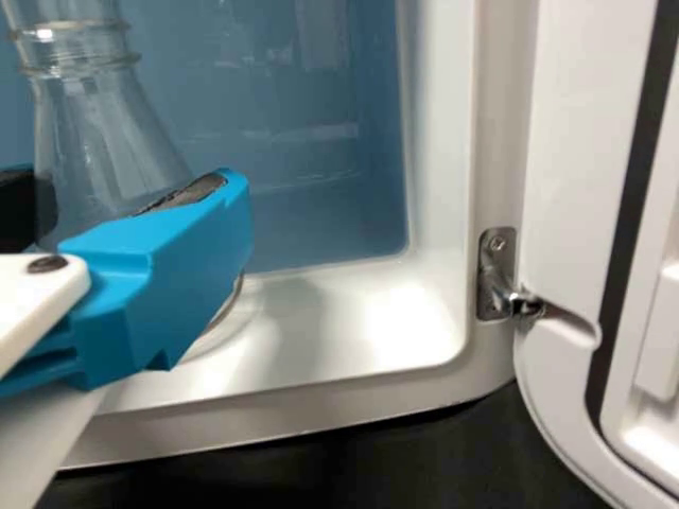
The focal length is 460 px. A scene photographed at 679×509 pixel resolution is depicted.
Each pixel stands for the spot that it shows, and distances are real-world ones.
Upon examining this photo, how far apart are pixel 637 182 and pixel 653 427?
6.5 cm

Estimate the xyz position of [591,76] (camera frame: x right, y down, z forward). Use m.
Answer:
(0.057, -0.040, 0.104)

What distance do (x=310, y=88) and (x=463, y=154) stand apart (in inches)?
3.87

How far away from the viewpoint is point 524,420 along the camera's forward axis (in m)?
0.167

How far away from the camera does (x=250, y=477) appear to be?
0.166 m

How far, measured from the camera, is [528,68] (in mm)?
120

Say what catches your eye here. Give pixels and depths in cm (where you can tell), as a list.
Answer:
- blue chamber (308, 138): 22.2 cm
- flask (90, 117)

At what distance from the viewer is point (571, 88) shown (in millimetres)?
109

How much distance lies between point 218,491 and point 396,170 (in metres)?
0.154

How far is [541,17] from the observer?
11.2cm

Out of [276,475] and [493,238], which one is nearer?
[493,238]

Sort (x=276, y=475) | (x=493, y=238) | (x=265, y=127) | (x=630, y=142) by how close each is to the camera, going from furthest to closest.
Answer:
(x=265, y=127)
(x=276, y=475)
(x=493, y=238)
(x=630, y=142)

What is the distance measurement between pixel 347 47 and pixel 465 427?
165mm

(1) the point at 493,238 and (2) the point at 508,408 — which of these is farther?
(2) the point at 508,408

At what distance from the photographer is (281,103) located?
0.214 metres

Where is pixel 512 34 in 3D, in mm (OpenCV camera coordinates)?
(45, -56, 118)

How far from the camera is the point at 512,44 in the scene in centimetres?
11.9

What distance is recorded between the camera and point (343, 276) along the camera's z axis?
0.750 feet
